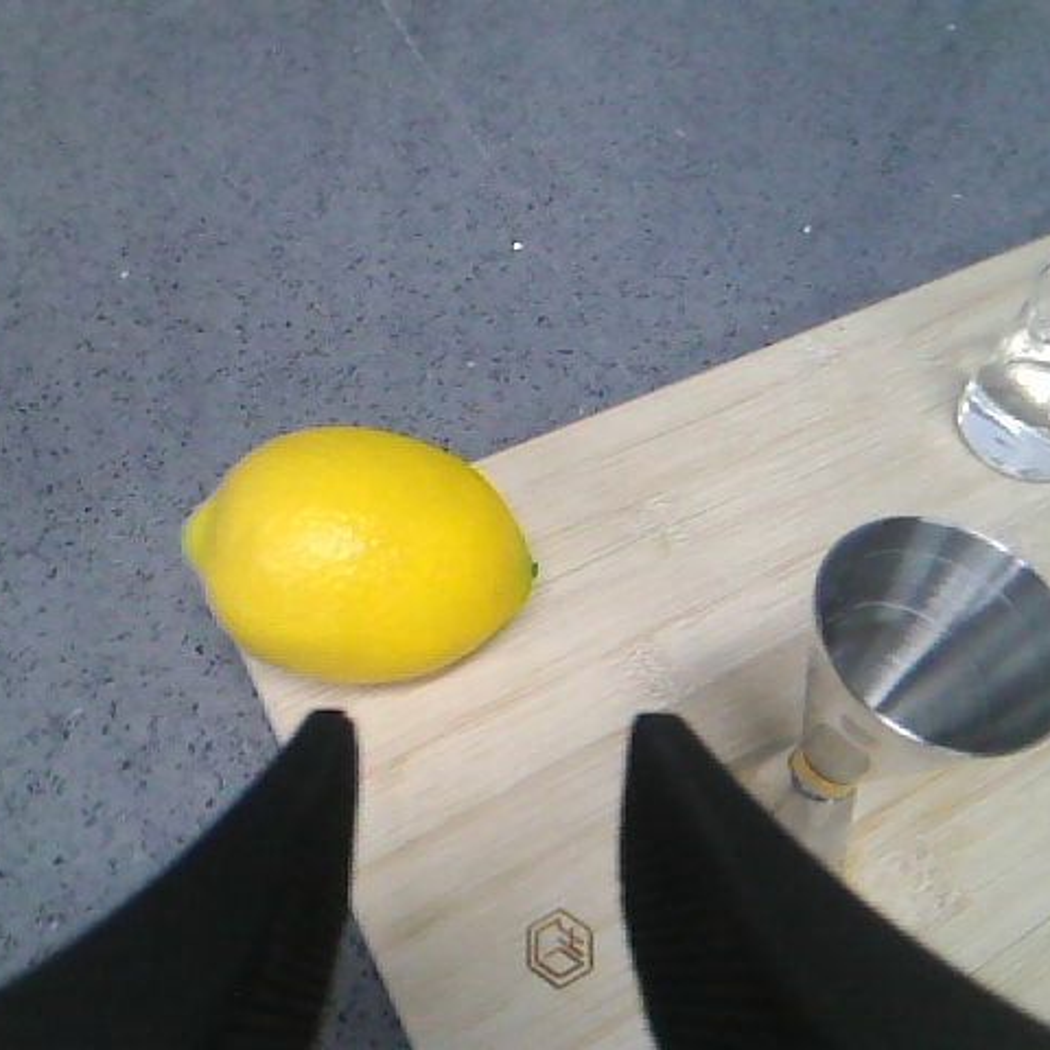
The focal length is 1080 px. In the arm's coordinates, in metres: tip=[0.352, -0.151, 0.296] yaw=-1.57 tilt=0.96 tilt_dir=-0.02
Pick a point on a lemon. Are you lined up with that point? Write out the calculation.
Lemon: pixel (357, 556)
Where the gripper would land, going straight down: (442, 1028)
Gap right in the picture ≈ -0.026 m
Gap up in the picture ≈ 0.091 m
Picture right, in the arm's axes = (cos(yaw), sin(yaw)) = (cos(-1.57), sin(-1.57)) = (0.001, -1.000)
Picture up, in the arm's axes = (-sin(yaw), cos(yaw)) = (1.000, 0.001)
Move = gap right × picture right + gap up × picture up = -0.026 × (0.001, -1.000) + 0.091 × (1.000, 0.001) = (0.091, 0.026) m
Goal = tip + move = (0.352, -0.151) + (0.091, 0.026) = (0.443, -0.125) m
Length of the move = √(0.091² + 0.026²) = 0.095 m
Lined up (within 0.02 m)? 0.095 ≥ 0.02, so no
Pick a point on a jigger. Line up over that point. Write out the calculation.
Jigger: pixel (946, 650)
Where the gripper would land, going straight down: (442, 1028)
Gap right in the picture ≈ 0.092 m
Gap up in the picture ≈ 0.054 m
Picture right, in the arm's axes = (cos(yaw), sin(yaw)) = (cos(-1.57), sin(-1.57)) = (0.001, -1.000)
Picture up, in the arm's axes = (-sin(yaw), cos(yaw)) = (1.000, 0.001)
Move = gap right × picture right + gap up × picture up = 0.092 × (0.001, -1.000) + 0.054 × (1.000, 0.001) = (0.054, -0.092) m
Goal = tip + move = (0.352, -0.151) + (0.054, -0.092) = (0.406, -0.243) m
Length of the move = √(0.054² + (-0.092)²) = 0.107 m
Lined up already (within 0.02 m)? 0.107 ≥ 0.02, so no
